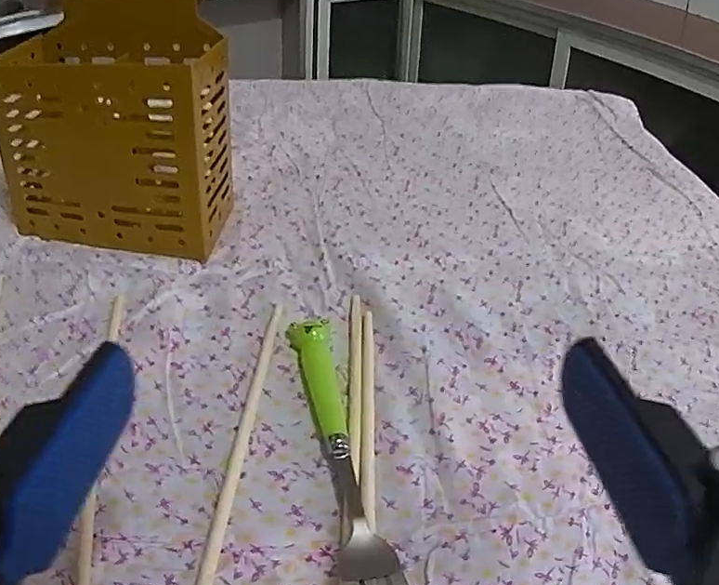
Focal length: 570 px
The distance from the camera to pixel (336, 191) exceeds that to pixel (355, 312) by 4 inches.
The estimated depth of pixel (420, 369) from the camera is 12 inches.
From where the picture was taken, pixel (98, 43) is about 14 inches away.
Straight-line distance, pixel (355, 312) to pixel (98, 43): 10 inches.
